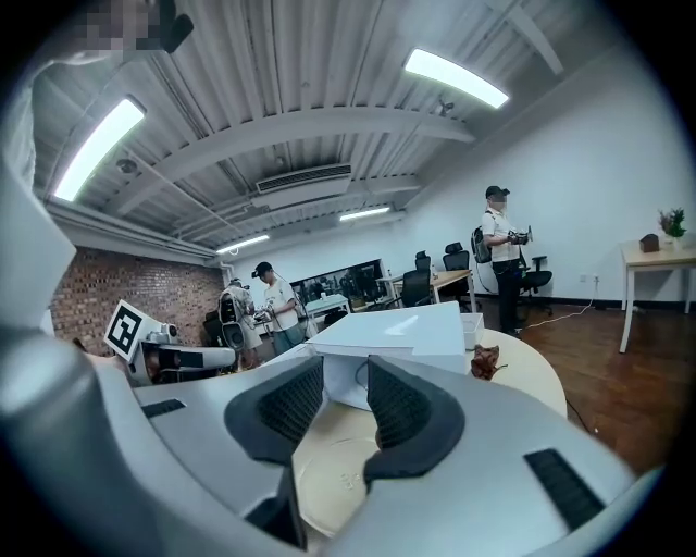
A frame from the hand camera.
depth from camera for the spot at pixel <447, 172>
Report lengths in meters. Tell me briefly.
Roughly 2.48 m from the viewpoint.

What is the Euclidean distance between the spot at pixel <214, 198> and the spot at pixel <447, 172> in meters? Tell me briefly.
Estimated: 4.19 m.

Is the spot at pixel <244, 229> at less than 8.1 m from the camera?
Yes

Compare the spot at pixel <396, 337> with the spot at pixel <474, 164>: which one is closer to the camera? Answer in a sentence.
It's the spot at pixel <396, 337>.

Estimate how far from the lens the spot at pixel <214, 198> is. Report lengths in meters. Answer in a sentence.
It's roughly 2.19 m from the lens.

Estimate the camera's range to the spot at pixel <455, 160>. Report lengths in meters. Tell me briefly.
2.22 m from the camera.

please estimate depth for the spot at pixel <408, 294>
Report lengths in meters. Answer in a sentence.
It's roughly 2.12 m from the lens.

